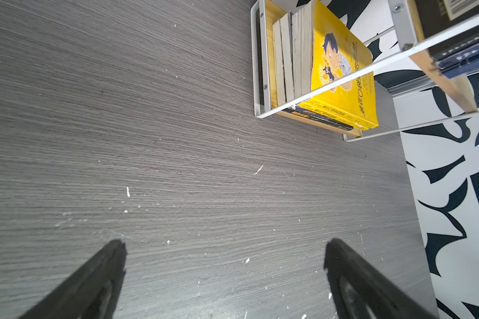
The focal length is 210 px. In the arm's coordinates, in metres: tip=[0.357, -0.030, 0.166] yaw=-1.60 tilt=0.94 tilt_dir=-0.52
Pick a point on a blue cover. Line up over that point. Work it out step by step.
Blue cover: at (457, 59)
Going straight down, the gripper lands at: (141, 229)
Offset right in the picture ≈ 0.209 m
Offset up in the picture ≈ 0.138 m
Picture right, in the arm's axes = (cos(yaw), sin(yaw)) = (cos(-1.60), sin(-1.60)) = (-0.029, -1.000)
Picture up, in the arm's axes = (-sin(yaw), cos(yaw)) = (1.000, -0.029)
Move = offset right × picture right + offset up × picture up = 0.209 × (-0.029, -1.000) + 0.138 × (1.000, -0.029) = (0.132, -0.213) m
Goal = tip + move = (0.357, -0.030) + (0.132, -0.213) = (0.489, -0.243) m
Distance to move = √(0.132² + (-0.213)²) = 0.251 m
Lined up to begin with (within 0.02 m)? 0.251 ≥ 0.02, so no
